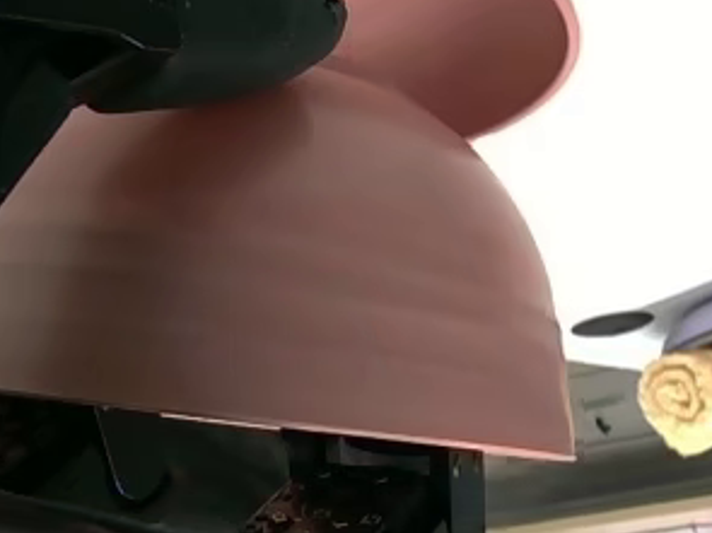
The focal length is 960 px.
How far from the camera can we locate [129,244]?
111 mm

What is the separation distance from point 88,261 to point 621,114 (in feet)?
1.021

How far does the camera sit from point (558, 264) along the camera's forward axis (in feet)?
1.774

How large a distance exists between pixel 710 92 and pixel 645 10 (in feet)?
0.228

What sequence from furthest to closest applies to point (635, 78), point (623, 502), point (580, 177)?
1. point (623, 502)
2. point (580, 177)
3. point (635, 78)

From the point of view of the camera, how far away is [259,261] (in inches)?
4.34

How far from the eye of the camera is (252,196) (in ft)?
0.374

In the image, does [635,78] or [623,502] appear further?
[623,502]

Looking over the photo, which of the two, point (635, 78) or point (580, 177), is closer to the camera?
point (635, 78)

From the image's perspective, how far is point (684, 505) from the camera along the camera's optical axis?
1.665m

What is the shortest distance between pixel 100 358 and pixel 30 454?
0.67 inches

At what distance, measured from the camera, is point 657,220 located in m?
0.490

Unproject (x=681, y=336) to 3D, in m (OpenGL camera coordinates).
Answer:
(0.209, -0.045, -0.609)

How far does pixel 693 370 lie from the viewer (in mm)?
582

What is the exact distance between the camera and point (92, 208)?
0.377 ft

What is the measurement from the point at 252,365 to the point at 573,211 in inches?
15.32

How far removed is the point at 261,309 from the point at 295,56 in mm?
31

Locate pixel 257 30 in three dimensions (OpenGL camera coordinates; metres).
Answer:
(-0.011, 0.026, -0.107)

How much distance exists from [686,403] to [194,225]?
52.7 cm

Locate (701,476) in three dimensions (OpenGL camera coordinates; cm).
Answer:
(65.0, -39.6, -176.2)

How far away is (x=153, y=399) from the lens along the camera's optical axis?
0.104 meters

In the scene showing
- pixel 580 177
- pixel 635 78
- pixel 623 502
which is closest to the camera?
pixel 635 78
